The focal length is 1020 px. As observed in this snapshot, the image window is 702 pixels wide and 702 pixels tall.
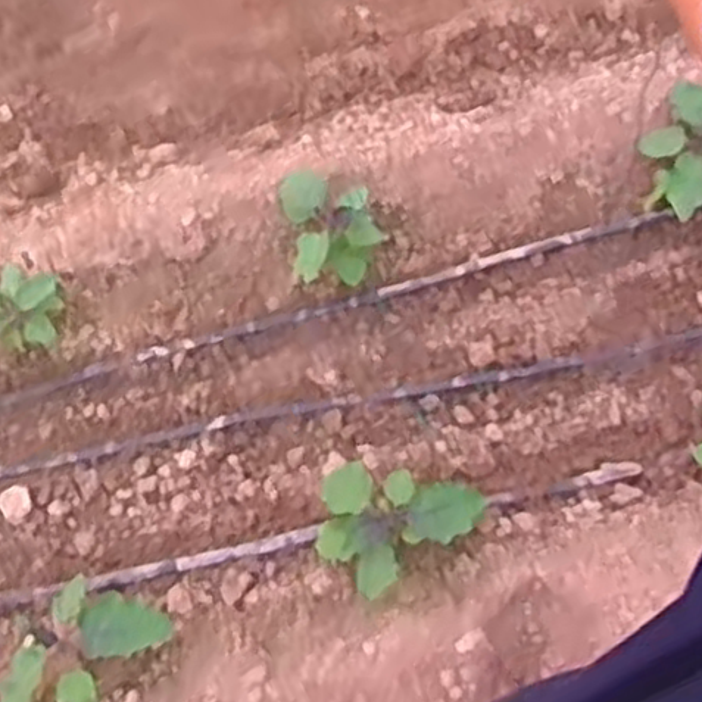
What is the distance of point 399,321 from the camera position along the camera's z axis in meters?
1.880

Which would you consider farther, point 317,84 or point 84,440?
point 317,84

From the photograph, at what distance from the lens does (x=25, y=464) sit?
1805 millimetres

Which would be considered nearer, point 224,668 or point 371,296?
point 224,668

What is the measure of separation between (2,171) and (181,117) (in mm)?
387

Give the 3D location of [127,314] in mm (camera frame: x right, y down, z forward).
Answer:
(-415, -69, 1878)

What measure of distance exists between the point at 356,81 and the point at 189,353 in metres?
0.677

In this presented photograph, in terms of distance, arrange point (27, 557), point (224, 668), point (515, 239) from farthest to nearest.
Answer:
point (515, 239)
point (27, 557)
point (224, 668)

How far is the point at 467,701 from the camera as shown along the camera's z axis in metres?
1.516

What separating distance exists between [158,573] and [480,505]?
1.768ft

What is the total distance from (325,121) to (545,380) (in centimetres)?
65.5

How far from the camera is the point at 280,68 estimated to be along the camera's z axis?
2.139 meters

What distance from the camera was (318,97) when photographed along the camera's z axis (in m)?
2.080

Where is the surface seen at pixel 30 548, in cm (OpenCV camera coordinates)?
(-55.5, 34.1, 175.3)

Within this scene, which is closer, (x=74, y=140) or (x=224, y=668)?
(x=224, y=668)

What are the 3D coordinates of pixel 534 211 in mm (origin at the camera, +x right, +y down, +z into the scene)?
(345, -264, 1937)

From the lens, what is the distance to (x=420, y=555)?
161.0cm

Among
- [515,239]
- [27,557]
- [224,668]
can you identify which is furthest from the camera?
[515,239]

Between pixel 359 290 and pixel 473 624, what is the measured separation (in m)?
0.644

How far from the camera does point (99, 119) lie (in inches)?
82.84

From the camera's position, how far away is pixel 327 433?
1.798m

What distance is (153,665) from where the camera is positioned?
159.0 cm

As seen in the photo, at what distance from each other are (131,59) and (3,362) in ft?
2.464
